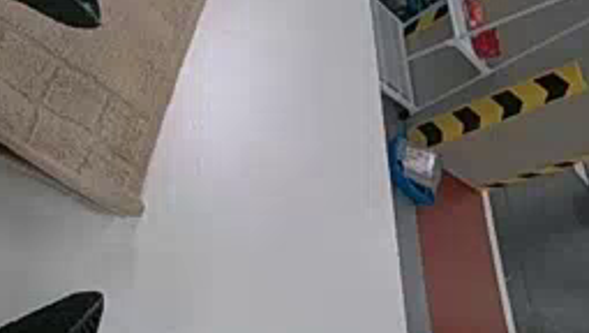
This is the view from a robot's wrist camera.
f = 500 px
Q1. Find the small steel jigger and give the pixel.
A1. Not in view

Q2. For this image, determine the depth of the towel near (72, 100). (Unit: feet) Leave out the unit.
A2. 0.8

